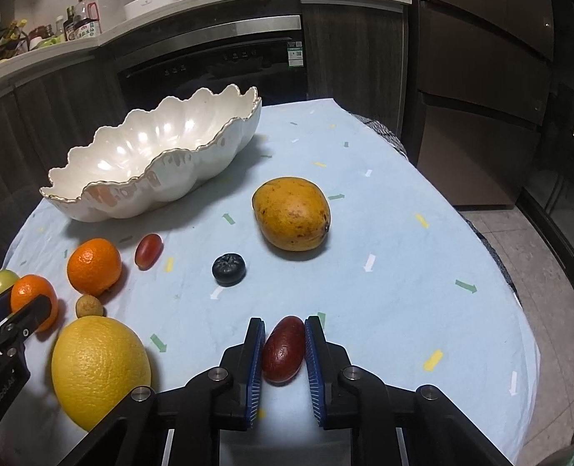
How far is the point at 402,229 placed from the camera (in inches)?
6.90

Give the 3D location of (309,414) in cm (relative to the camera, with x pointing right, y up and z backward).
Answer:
(1.1, -8.0, -9.3)

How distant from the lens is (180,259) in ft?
0.582

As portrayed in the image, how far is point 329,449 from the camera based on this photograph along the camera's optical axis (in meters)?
0.079

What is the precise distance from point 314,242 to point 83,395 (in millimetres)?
147

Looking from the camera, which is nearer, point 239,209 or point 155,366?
point 155,366

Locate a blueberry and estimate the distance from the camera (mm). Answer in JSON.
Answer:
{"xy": [229, 269], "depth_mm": 153}

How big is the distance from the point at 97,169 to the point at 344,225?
343 mm

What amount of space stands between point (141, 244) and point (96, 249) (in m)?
0.038

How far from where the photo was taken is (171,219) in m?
0.216

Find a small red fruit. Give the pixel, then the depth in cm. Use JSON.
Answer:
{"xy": [148, 251], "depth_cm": 17.3}

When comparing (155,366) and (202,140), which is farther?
(202,140)

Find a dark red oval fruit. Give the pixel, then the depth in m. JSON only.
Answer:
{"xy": [283, 349], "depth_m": 0.100}

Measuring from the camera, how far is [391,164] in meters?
0.240

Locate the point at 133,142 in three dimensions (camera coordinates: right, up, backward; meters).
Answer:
(-0.239, 0.148, -0.337)

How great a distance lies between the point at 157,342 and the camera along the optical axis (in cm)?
12.6

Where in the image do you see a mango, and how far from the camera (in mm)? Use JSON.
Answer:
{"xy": [291, 213], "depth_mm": 151}

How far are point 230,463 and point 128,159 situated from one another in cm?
39.0

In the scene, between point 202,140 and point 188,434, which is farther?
point 202,140

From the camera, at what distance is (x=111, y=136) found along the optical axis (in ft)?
1.032

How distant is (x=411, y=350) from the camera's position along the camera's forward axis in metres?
0.110
